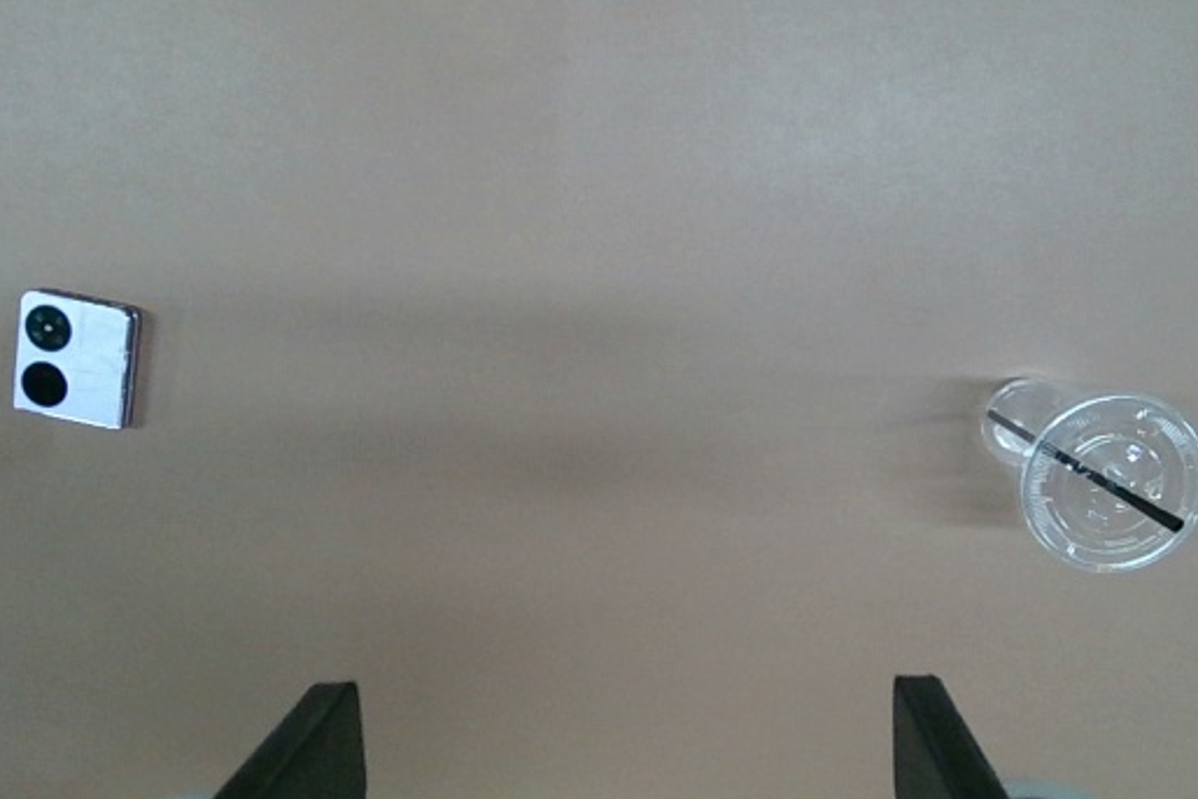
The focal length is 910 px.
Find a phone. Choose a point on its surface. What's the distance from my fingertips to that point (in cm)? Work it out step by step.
Where the fingertips would meet: pixel (629, 692), depth ≈ 16.4 cm
Phone: pixel (78, 359), depth ≈ 61.0 cm
Forward = object depth - fingertip depth = 61.0 - 16.4 = 44.6 cm
Right of the fingertips ≈ -40.6 cm
Down from the fingertips ≈ -6.3 cm
Distance = sqrt(forward^2 + right^2 + down^2) = sqrt(44.6^2 + (-40.6)^2 + (-6.3)^2) = 60.6 cm
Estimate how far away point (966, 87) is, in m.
0.57
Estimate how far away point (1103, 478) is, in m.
0.48
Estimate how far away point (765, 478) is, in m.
0.62
